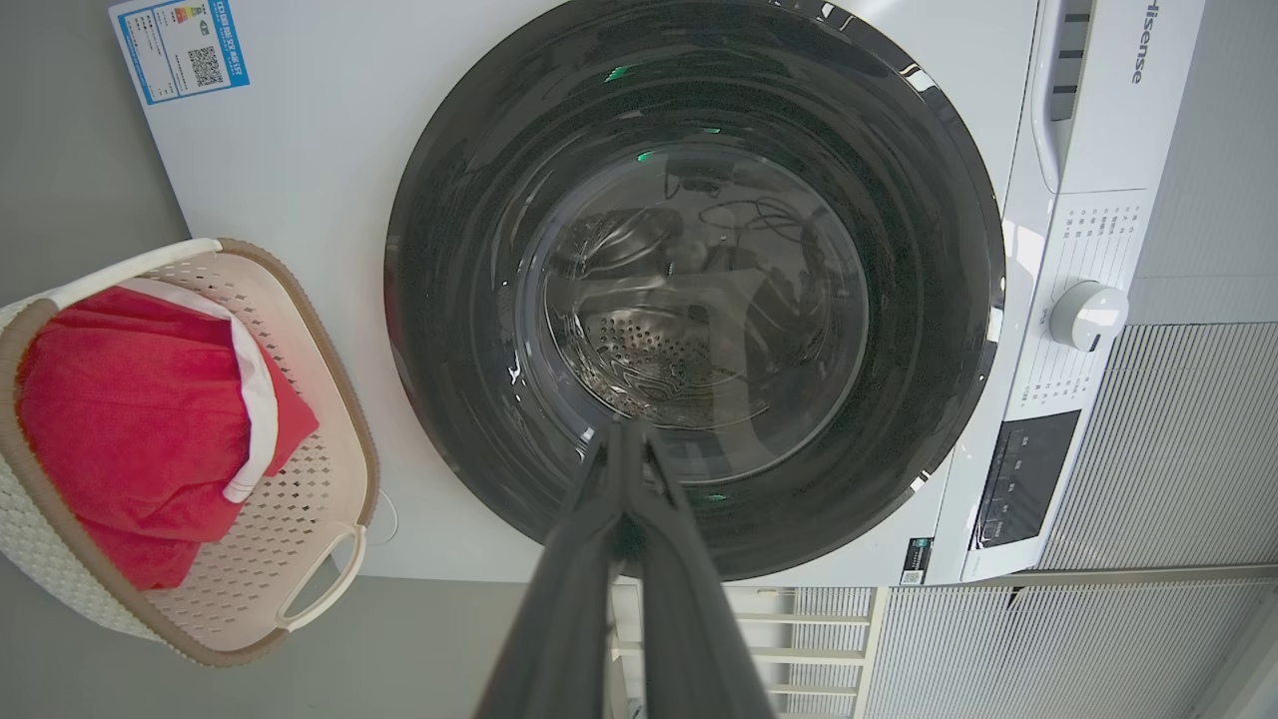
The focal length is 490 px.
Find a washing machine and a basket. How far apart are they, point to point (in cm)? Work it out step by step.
Washing machine: at (747, 221), depth ≈ 36.7 cm
Basket: at (220, 617), depth ≈ 30.1 cm
Difference in the image plane ≈ 44.2 cm
Depth difference = 36.7 - 30.1 = 6.6 cm
Straight-line distance = sqrt(difference in the image plane^2 + depth difference^2) = sqrt(44.2^2 + 6.6^2) = 44.7 cm
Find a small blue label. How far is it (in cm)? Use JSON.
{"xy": [180, 33], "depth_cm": 30.8}
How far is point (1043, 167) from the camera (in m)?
0.318
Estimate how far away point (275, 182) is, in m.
0.342
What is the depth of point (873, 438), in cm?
38.9
